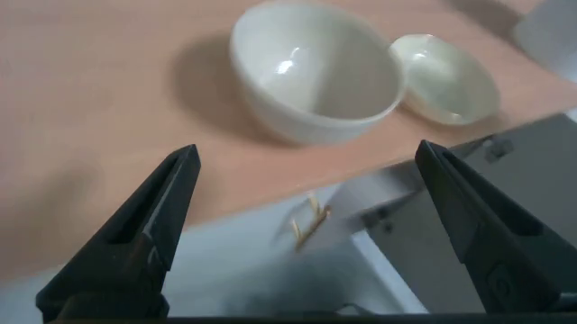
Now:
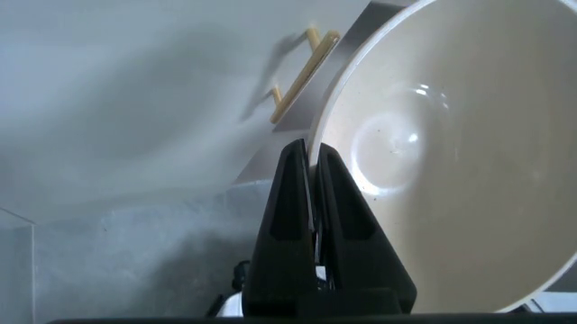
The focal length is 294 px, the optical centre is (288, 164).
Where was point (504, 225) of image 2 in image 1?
out of view
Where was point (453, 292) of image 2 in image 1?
out of view
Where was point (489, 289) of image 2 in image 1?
out of view
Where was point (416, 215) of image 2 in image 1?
out of view
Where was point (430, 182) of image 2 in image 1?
out of view
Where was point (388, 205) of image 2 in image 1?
out of view
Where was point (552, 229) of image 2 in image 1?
out of view
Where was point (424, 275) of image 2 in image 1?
out of view
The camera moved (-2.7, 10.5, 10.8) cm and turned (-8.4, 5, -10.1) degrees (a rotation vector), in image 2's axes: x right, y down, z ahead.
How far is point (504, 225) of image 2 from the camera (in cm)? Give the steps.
Same point in image 1: out of view, so can't triangulate
Depth by eye ≈ 15.4 cm
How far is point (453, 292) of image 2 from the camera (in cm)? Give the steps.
Same point in image 1: out of view, so can't triangulate
Depth by eye ≈ 14.5 cm
